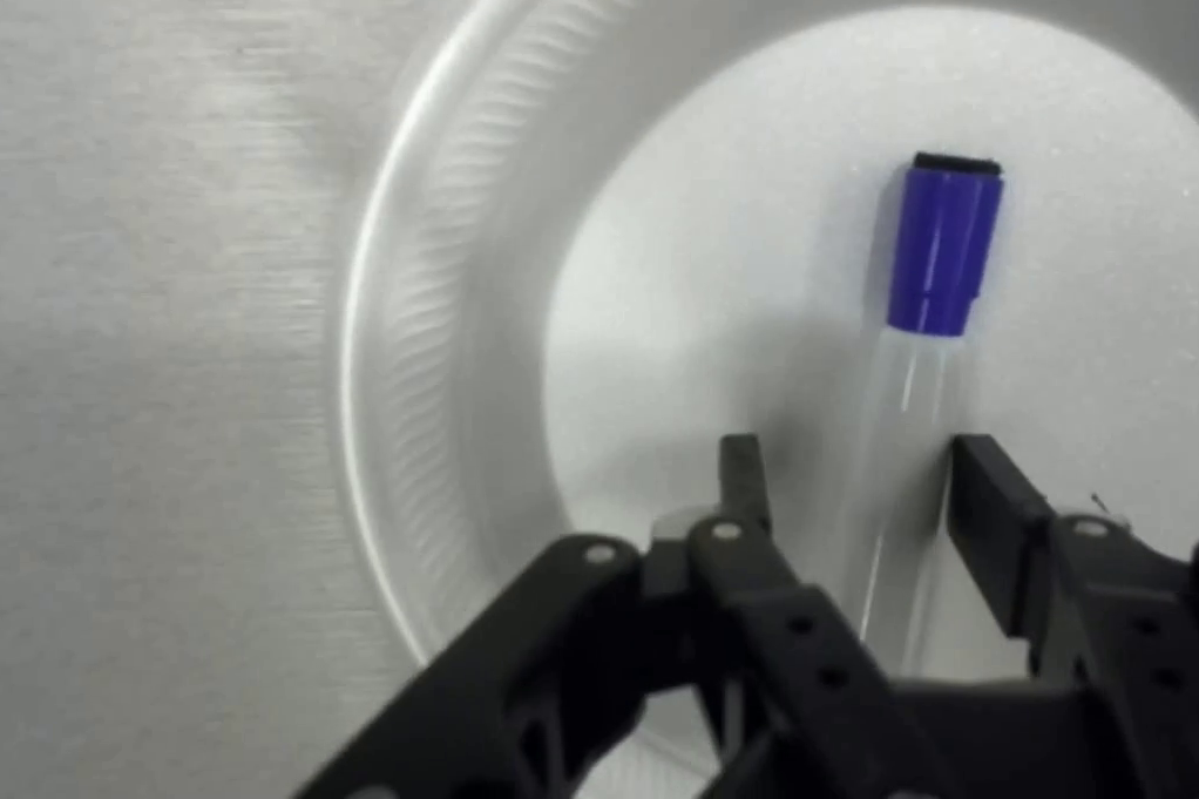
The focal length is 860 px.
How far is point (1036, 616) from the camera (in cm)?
13.1
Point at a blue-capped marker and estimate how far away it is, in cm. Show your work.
Location: (881, 525)
Endpoints: (849, 401), (959, 420)
Span in pixels = √((959 - 849)² + (420 - 401)²) = 112 px
True span ≈ 2.4 cm
Distance = focal length × true span / span in pixels = 860 × 2.4 / 112 = 18.4 cm
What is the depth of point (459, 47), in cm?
15.4
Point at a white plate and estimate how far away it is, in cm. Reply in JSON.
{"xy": [672, 108], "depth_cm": 16.3}
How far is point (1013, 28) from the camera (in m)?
0.160
